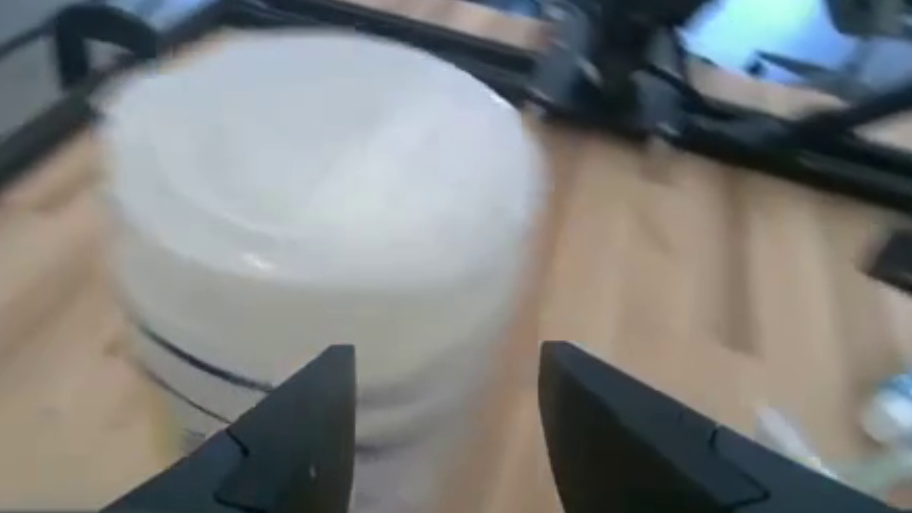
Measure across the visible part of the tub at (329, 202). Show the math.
Real size ~ 9.1 cm
Edge pixels: (110, 212), (485, 360)
Size in pixels = sqrt((485 - 110)**2 + (360 - 212)**2) = 403 px
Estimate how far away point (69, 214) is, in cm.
43.6
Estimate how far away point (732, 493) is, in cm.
6.0
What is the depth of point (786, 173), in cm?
55.0
